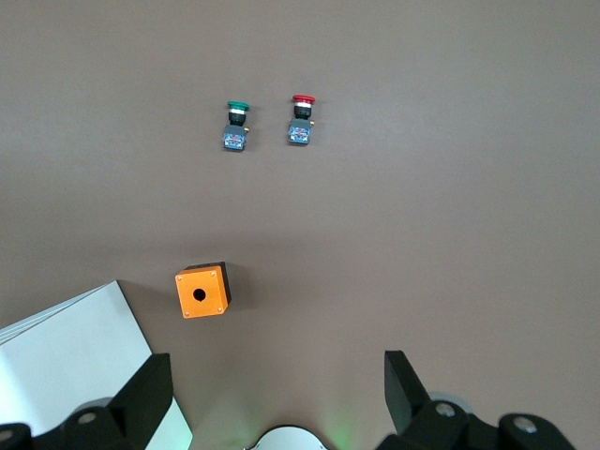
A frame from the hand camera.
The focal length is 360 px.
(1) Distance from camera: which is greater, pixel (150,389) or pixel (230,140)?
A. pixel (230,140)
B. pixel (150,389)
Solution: A.
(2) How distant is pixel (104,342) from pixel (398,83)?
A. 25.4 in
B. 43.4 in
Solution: A.
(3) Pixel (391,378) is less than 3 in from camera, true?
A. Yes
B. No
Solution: B.
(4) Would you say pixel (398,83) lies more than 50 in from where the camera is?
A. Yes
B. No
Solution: B.
